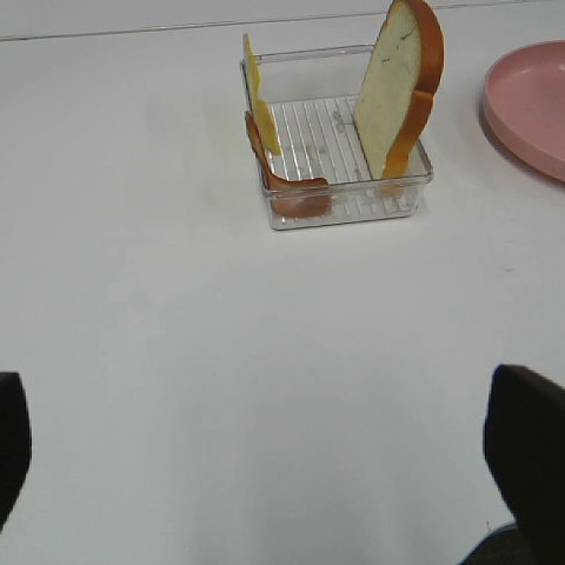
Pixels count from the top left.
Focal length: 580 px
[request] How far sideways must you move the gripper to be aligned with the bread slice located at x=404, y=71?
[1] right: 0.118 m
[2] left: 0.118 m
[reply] [1]
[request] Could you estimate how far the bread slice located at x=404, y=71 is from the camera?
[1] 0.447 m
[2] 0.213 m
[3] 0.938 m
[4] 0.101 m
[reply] [1]
